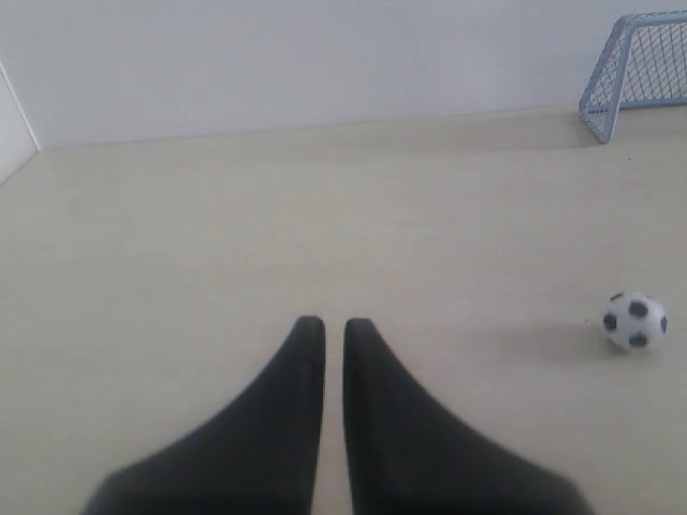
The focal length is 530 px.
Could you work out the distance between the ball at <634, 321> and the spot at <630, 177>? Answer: About 9.3 inches, straight-line.
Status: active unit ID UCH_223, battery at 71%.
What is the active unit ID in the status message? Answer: The active unit ID is UCH_223.
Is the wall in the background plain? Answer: Yes, the wall in the background is plain.
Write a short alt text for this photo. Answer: A small toy soccer ball and a miniature goal sit on a plain pale surface, with two dark gripper fingers in the foreground.
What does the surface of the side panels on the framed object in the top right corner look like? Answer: It has a mesh pattern, like a net.
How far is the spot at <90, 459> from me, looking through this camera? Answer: Depth: 12.7 inches.
